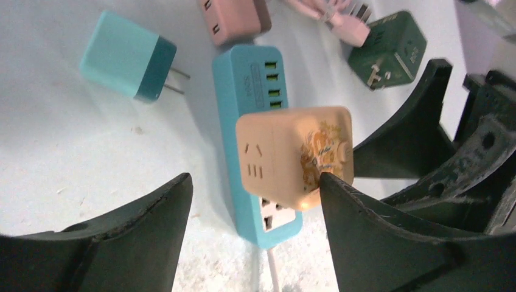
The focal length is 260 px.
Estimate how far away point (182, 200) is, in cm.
12.7
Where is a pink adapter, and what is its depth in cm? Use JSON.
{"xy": [237, 18], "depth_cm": 19.4}
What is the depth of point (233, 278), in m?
0.227
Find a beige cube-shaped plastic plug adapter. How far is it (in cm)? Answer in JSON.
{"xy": [294, 142], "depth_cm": 14.3}
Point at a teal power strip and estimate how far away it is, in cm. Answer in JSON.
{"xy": [247, 67], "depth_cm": 19.4}
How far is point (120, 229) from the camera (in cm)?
7.3
